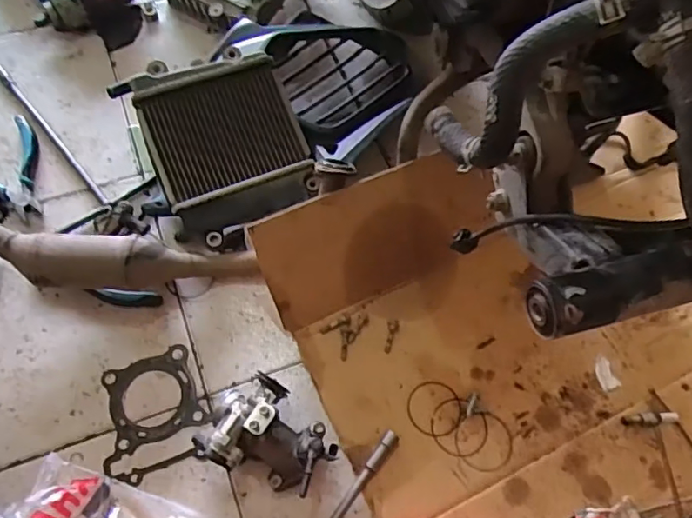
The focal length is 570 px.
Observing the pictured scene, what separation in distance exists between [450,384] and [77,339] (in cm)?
41.2

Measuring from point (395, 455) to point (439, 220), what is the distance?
0.883 feet

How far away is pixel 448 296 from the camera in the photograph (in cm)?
66.8

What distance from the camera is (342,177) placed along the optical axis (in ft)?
2.010

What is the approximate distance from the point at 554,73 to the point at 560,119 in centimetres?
3.4

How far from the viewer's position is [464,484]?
57.3 cm

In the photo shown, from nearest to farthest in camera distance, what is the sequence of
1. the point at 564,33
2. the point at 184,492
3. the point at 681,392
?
the point at 564,33
the point at 184,492
the point at 681,392

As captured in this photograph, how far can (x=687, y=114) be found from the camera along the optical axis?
29.0 cm

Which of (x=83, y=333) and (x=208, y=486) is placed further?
(x=83, y=333)

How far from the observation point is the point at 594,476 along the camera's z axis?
1.911 feet

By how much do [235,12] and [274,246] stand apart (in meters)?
0.410

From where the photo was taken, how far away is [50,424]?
1.910 feet

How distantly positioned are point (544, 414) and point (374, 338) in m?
0.196

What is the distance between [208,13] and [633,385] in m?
0.738

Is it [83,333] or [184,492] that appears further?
[83,333]

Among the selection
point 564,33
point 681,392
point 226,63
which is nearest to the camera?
point 564,33

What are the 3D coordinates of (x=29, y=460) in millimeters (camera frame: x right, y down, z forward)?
(-317, 202, 563)

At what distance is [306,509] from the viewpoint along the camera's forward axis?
22.00 inches

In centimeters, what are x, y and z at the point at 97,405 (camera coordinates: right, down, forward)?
(-26.1, 15.4, 59.2)

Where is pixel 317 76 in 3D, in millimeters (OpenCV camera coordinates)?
(-42, -264, 820)

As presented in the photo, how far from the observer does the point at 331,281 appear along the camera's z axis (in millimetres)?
632

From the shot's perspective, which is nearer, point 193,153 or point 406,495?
point 406,495

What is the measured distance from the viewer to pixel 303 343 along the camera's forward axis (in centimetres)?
63.0
